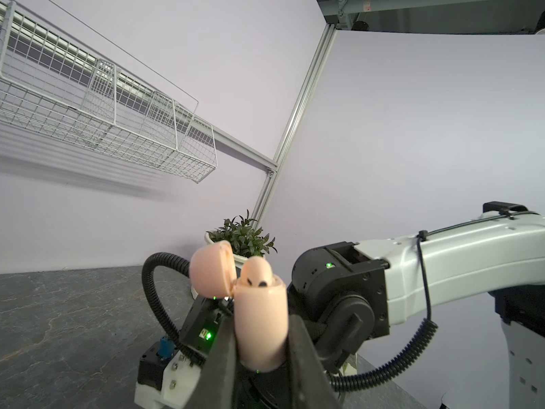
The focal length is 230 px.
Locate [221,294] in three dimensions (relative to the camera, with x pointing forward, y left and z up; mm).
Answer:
(90, 20, -33)

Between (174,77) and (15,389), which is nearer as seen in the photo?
(15,389)

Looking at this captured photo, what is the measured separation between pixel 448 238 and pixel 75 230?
2.101 feet

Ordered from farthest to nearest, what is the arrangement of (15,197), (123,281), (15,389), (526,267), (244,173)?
(244,173) → (123,281) → (15,197) → (15,389) → (526,267)

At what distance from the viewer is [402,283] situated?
0.619 feet

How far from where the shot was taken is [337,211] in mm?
829

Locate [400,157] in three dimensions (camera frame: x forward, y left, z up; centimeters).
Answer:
(76.1, -40.2, 13.9)

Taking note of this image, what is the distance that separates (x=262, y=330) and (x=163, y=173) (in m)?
0.604

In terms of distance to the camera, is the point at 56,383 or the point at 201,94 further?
the point at 201,94

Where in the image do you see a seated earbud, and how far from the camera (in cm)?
[256,272], 8.1 cm

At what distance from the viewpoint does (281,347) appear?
0.262 feet

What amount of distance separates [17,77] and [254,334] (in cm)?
51.7

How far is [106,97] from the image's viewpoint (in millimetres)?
419

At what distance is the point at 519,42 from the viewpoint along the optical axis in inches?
26.21

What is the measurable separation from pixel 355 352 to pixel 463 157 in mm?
736

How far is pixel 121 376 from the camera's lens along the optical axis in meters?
0.312

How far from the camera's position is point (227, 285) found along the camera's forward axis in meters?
0.087

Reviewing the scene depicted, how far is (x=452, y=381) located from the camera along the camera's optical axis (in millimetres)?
629
